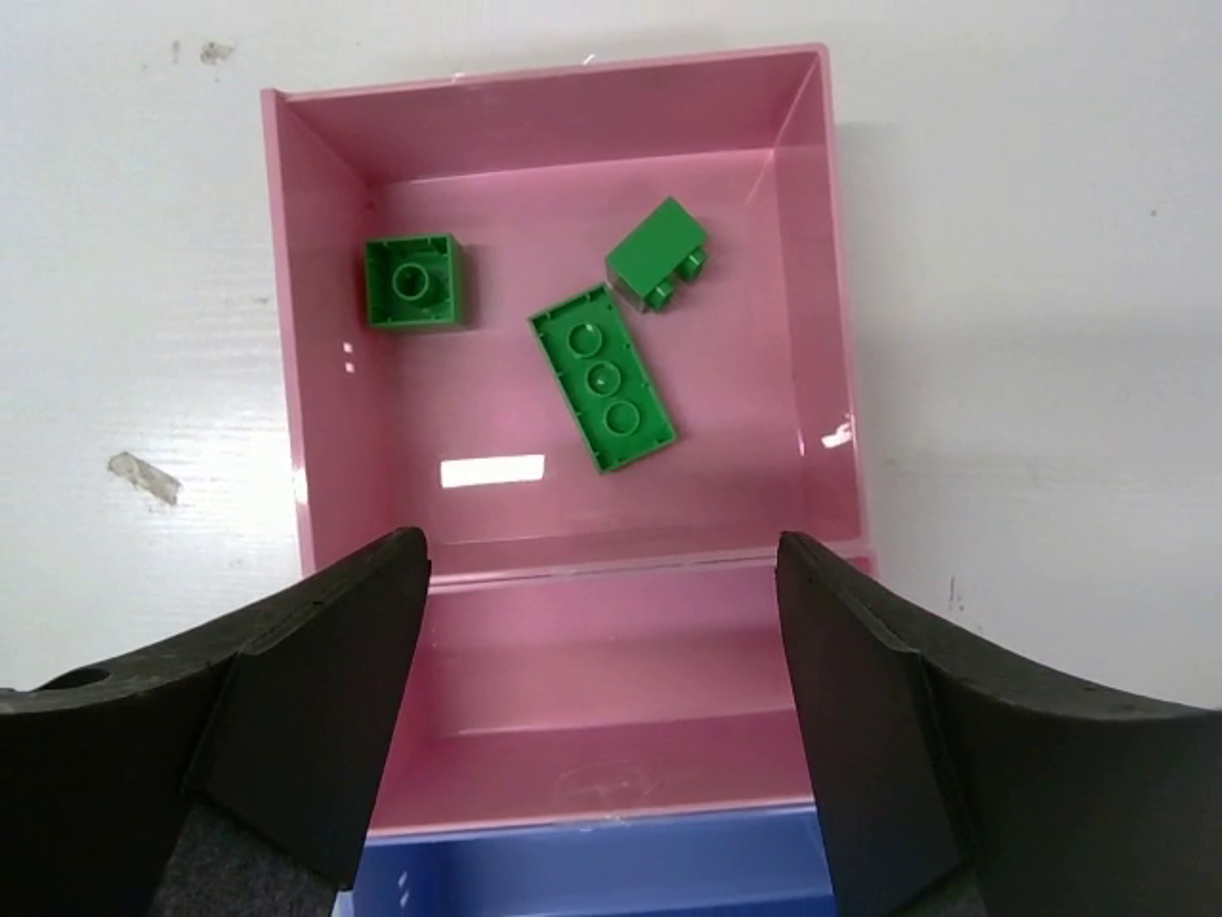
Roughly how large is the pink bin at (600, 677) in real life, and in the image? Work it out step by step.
True span: about 22.4 cm
Edge pixels: (543, 70), (607, 817)
Span in the image = sqrt((607 - 543)^2 + (817 - 70)^2) = 750 px
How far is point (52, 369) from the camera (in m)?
0.291
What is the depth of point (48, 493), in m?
0.292
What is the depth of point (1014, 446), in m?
0.291
